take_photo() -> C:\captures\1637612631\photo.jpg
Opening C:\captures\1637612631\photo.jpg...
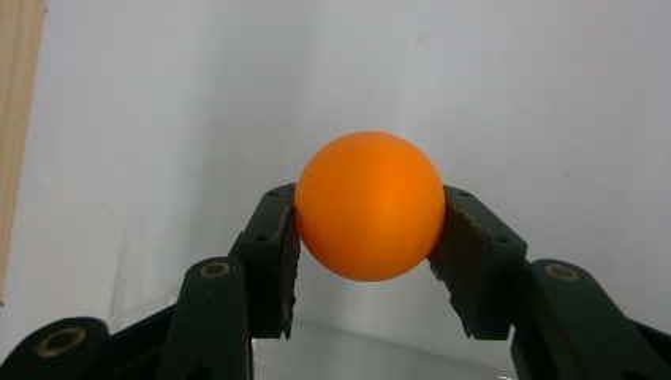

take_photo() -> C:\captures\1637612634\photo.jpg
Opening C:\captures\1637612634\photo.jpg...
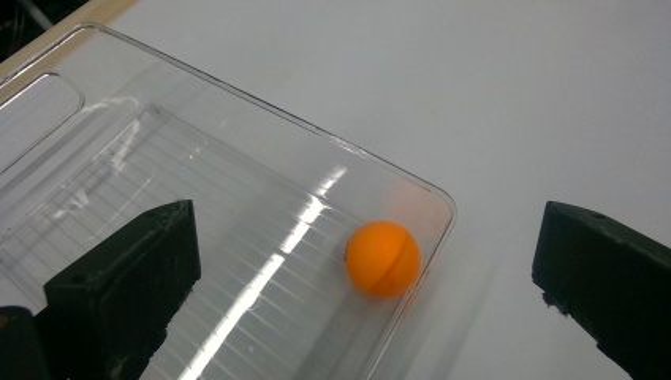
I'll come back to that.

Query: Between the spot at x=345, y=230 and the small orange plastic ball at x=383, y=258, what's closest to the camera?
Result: The small orange plastic ball at x=383, y=258.
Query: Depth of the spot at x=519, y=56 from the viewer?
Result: 285 millimetres.
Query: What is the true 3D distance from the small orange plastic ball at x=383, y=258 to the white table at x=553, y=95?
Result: 201 millimetres.
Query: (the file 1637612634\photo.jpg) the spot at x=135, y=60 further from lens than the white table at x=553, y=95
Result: No.
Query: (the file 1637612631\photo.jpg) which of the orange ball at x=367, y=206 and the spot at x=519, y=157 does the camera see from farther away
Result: The spot at x=519, y=157.
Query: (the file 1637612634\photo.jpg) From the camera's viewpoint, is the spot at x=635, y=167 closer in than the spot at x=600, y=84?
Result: Yes.
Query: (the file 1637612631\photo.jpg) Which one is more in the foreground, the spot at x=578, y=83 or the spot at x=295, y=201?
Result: The spot at x=295, y=201.
